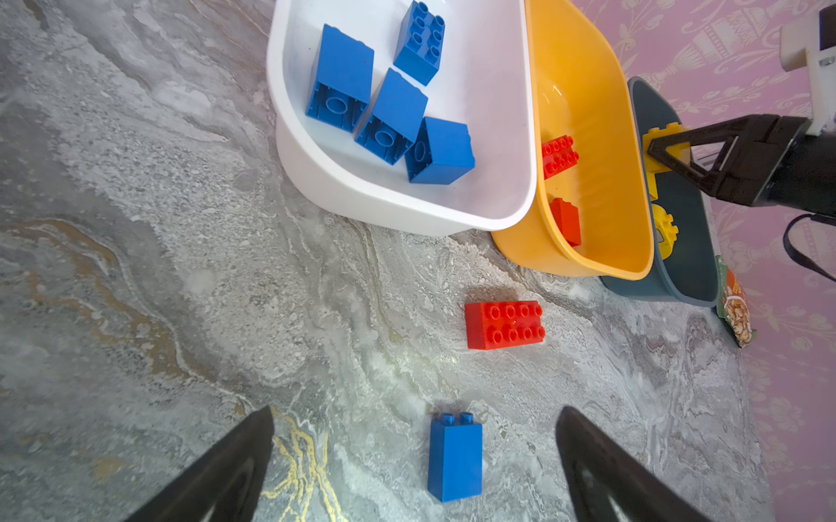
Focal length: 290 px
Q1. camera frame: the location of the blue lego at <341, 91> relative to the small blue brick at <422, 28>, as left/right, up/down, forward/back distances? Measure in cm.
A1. Left 4.8 centimetres, down 7.6 centimetres, back 5.8 centimetres

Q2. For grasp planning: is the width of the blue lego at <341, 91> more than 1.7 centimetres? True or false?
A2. True

